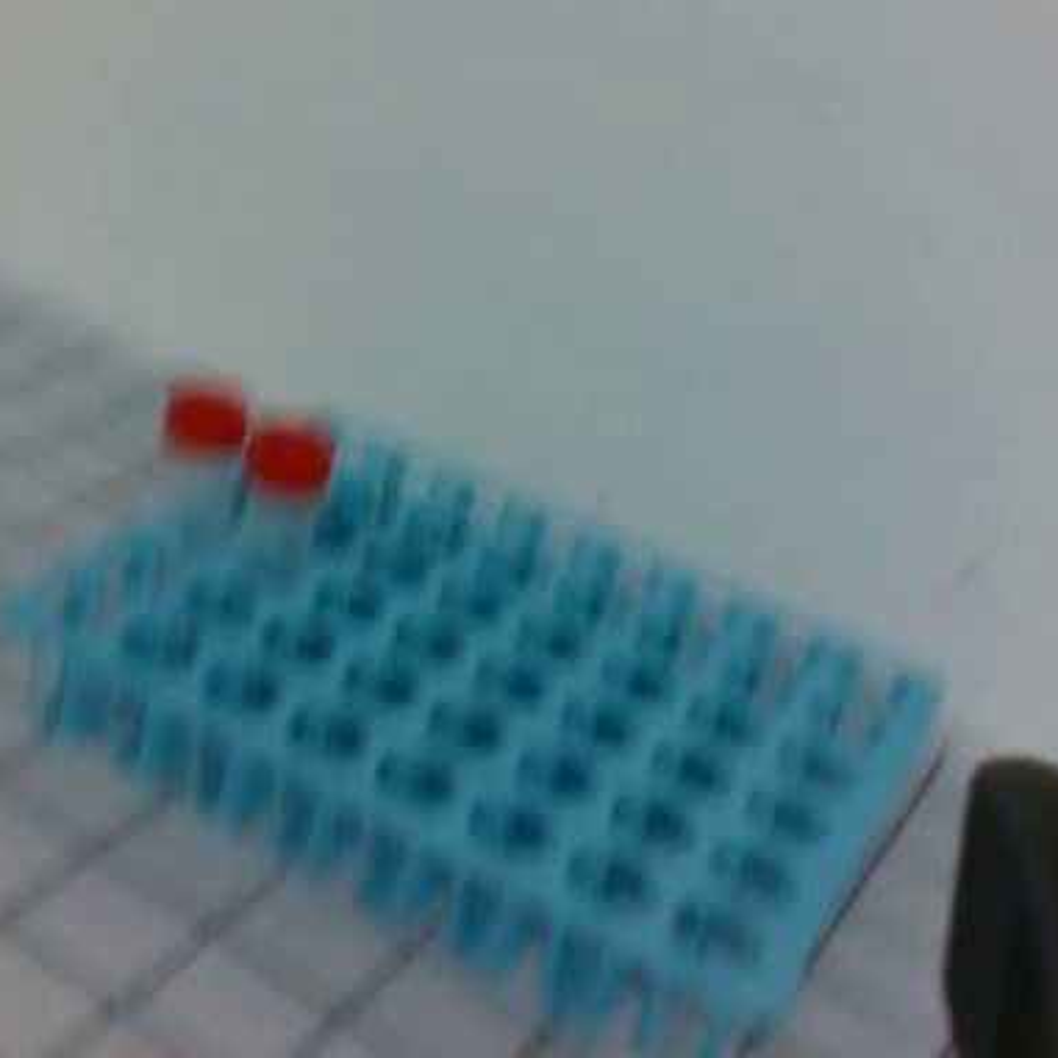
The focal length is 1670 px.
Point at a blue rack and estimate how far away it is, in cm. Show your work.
Position in the image: (551, 737)
Opposite edges: (84, 553), (847, 894)
Size in the image = √((847 − 84)² + (894 − 553)²) = 836 px
Physical size ≈ 25.7 cm
Depth = focal length × physical size / size in the image = 1670 × 25.7 / 836 = 51.3 cm
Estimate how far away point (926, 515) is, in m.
0.606
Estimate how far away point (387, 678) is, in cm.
53.1
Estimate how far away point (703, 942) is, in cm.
46.2
